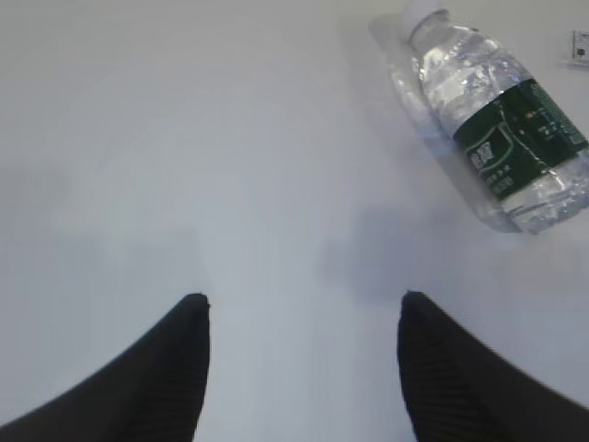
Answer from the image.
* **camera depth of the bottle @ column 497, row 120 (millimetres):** 274
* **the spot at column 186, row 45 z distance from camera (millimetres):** 353
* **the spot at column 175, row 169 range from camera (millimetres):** 322
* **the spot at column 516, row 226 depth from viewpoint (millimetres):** 307
